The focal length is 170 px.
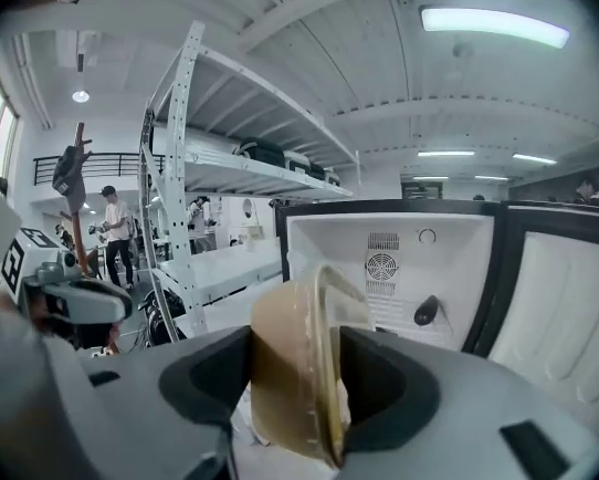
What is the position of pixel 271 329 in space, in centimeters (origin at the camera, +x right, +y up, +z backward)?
(-1.4, -4.5, -7.8)

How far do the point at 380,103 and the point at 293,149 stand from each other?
1.813 metres

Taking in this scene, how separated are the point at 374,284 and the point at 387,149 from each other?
4601 mm

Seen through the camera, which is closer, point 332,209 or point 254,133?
point 332,209

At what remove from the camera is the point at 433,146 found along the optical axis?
3042mm

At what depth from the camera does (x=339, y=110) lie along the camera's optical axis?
7.396ft

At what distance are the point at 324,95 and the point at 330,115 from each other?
0.560m

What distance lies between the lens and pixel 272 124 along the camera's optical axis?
38.81 inches

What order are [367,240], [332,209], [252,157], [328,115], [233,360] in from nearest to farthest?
[233,360] < [332,209] < [367,240] < [252,157] < [328,115]

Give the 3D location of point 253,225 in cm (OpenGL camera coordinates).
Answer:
(-120.1, 39.6, -427.5)

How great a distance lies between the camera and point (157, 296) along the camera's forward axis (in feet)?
2.438

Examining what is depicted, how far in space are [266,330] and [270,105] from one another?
3.439 feet

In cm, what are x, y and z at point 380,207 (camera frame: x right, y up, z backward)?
(13.7, 5.6, -26.5)

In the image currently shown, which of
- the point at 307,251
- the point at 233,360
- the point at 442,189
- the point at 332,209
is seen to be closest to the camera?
the point at 233,360

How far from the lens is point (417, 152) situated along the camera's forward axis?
134.95 inches

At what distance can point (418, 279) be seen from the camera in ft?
1.322

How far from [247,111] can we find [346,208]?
929 millimetres

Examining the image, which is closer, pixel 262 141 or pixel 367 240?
pixel 367 240

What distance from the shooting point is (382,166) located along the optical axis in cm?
450.3

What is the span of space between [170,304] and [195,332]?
888 millimetres

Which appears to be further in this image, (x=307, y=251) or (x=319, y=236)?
(x=319, y=236)

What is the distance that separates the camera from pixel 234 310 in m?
0.948

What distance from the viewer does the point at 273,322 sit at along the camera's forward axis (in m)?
0.078
